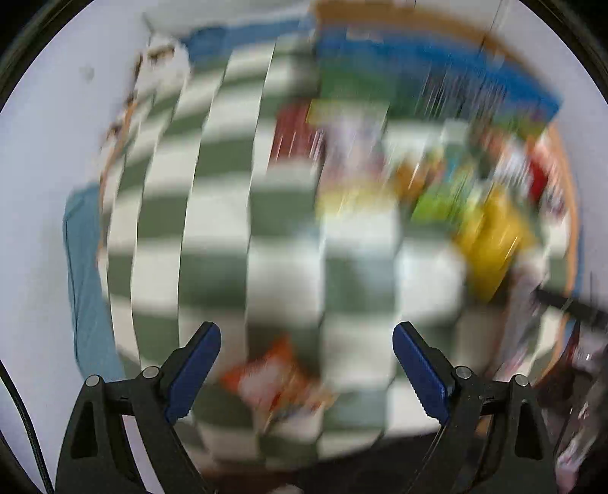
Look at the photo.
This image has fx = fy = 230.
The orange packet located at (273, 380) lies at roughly 19.4cm from the camera.
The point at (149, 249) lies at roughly 21.9cm from the camera.
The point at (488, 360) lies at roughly 17.6cm from the camera.
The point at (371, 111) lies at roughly 21.2cm from the camera.
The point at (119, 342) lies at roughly 21.1cm from the camera.
